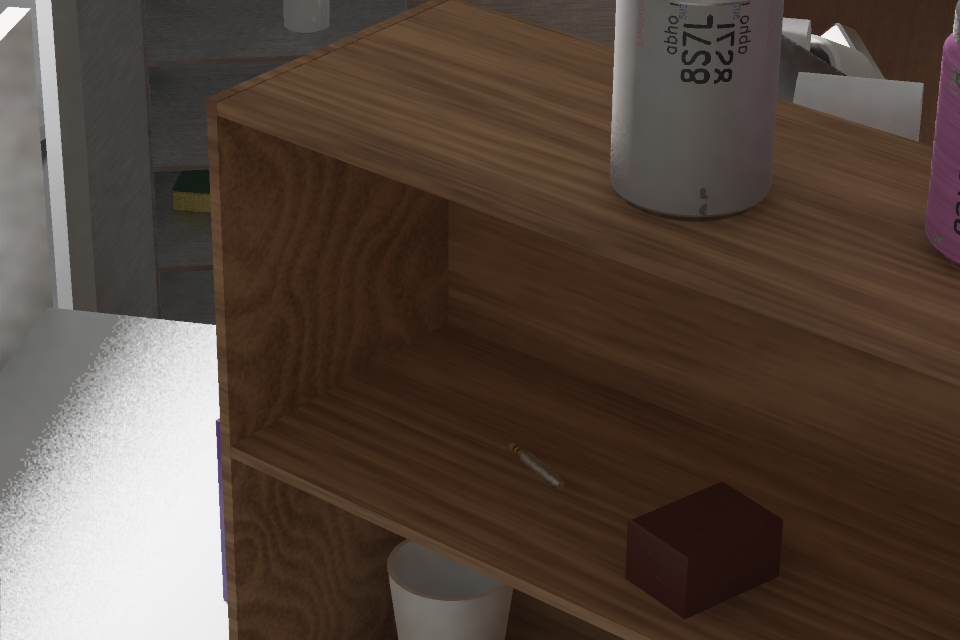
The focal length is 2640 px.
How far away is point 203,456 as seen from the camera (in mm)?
2150

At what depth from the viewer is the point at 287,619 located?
1480 mm

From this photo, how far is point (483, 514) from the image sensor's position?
4.379ft

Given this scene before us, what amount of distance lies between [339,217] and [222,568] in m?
0.609

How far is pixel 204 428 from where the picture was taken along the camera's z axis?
2.189m

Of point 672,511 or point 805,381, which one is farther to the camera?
point 805,381

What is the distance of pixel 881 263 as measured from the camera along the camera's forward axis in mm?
1151

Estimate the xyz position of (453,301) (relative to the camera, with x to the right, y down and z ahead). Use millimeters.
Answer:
(-15, -11, 1505)

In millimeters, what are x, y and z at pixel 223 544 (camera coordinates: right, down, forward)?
(-189, 165, 1940)

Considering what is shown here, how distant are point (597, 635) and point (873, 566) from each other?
27.3 centimetres

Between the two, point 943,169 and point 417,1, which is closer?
point 943,169

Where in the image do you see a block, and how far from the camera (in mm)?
(703, 549), 1245 mm

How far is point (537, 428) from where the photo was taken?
141.0cm

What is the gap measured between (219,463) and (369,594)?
1.295 feet

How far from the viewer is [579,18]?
144.49 inches

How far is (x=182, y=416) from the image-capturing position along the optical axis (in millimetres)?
2206

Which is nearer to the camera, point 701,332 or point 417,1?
point 701,332

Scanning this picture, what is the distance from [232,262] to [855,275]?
353 millimetres
